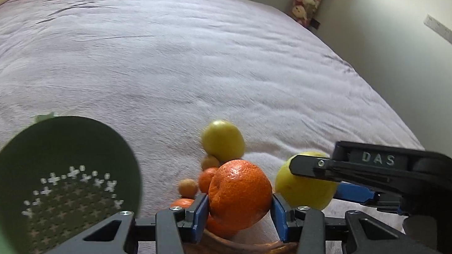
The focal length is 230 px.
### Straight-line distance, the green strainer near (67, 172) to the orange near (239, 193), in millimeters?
261 millimeters

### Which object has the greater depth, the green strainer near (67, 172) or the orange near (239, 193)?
The green strainer

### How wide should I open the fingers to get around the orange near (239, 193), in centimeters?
4.1 centimeters

